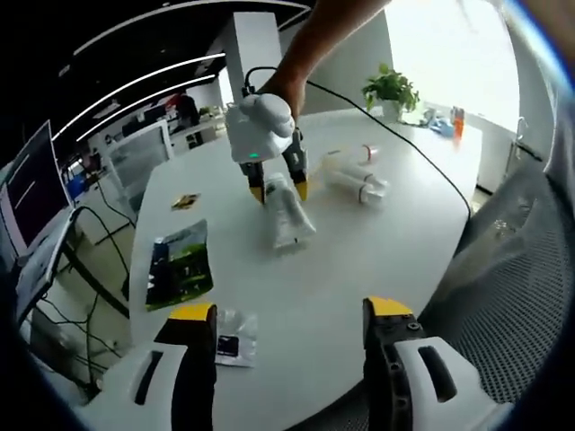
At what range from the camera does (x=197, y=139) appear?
138.54 inches

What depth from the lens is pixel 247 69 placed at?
2.138 m

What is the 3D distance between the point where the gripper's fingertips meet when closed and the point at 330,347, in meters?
0.080

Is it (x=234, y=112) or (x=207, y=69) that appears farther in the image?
(x=207, y=69)

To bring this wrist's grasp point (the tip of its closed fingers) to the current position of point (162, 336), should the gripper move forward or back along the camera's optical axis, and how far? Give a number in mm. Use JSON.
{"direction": "back", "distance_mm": 64}

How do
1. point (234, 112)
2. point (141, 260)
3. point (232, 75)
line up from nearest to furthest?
point (234, 112), point (141, 260), point (232, 75)

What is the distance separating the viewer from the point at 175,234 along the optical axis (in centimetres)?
30.3

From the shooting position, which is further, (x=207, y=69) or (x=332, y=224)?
(x=207, y=69)

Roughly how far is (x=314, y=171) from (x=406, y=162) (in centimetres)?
25.3

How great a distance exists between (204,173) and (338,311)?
0.538 metres

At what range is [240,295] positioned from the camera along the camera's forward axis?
198 millimetres

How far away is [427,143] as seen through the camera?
55.5 cm

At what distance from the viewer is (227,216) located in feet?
1.071

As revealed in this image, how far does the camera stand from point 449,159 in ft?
1.409

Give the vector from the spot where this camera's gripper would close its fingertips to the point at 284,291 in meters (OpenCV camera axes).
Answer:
(-0.005, 0.033, 0.073)

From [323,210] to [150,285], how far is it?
29.8 centimetres

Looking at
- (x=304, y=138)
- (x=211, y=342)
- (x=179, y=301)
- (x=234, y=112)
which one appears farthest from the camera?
(x=304, y=138)

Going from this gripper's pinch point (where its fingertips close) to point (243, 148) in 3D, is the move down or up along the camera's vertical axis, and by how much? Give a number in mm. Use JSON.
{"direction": "up", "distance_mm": 120}

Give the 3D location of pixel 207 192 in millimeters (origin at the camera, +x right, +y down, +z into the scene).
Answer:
(-202, -54, 425)

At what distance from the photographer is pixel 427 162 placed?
418mm

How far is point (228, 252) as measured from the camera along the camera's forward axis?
0.256 m

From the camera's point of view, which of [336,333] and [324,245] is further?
[324,245]

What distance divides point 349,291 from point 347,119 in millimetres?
1041

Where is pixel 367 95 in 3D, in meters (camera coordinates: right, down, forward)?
(0.494, -0.771, 0.981)

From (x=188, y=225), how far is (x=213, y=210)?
59 millimetres

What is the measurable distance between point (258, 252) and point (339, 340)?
0.498 feet

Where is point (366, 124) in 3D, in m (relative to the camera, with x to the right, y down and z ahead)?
(0.381, -0.462, 0.838)
